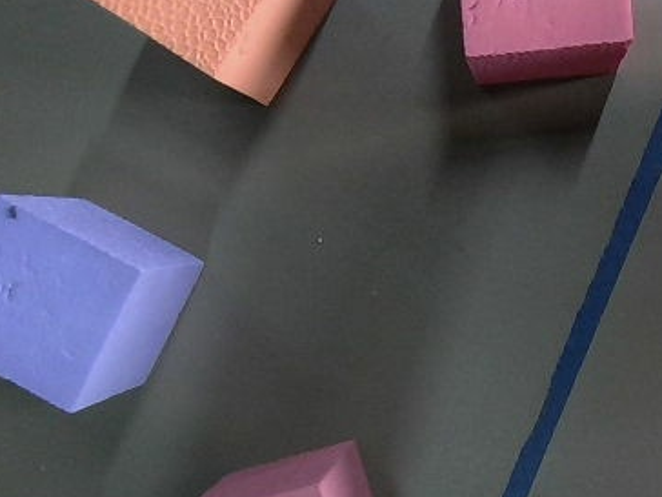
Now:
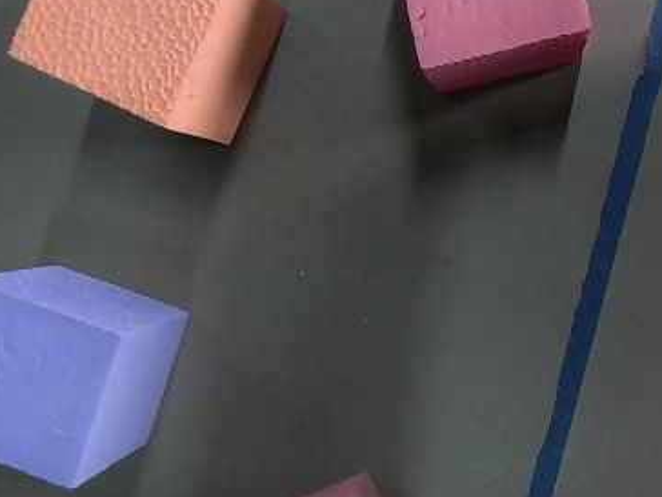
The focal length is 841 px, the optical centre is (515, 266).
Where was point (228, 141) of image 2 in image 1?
[267, 101]
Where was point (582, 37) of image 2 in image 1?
[623, 48]
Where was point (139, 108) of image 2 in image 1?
[191, 55]
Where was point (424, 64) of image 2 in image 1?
[469, 52]
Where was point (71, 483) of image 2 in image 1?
[71, 407]
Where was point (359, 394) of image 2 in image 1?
[357, 363]
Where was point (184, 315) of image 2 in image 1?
[200, 264]
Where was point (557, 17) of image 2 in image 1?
[602, 25]
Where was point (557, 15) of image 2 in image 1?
[602, 23]
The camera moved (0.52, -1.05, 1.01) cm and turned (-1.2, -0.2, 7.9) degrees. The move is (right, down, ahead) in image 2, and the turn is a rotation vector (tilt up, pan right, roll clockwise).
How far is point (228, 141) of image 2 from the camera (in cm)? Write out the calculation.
In image 1: (267, 101)
Lens distortion: small
With the camera's turn undone = (267, 101) rotated by (1.2, 0.2, -7.9) degrees = (248, 119)
Parallax in y = 119 − 141 = -22 px
Pixels from centre = 119 − 266 = -147 px
Depth = (focal length × move down − pixels from centre × move ahead) / parallax = (841 × (-1.05) − (-147) × 1.01) / (-22) = (-883.05 − (-148.47)) / (-22) = -734.58 / (-22) = 33.4 cm
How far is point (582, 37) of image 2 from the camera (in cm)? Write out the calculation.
In image 1: (623, 48)
Lens distortion: small
With the camera's turn undone = (623, 48) rotated by (1.2, 0.2, -7.9) degrees = (594, 16)
Parallax in y = 16 − 37 = -21 px
Pixels from centre = 16 − 266 = -250 px
Depth = (focal length × move down − pixels from centre × move ahead) / parallax = (841 × (-1.05) − (-250) × 1.01) / (-21) = (-883.05 − (-252.5)) / (-21) = -630.55 / (-21) = 30.0 cm
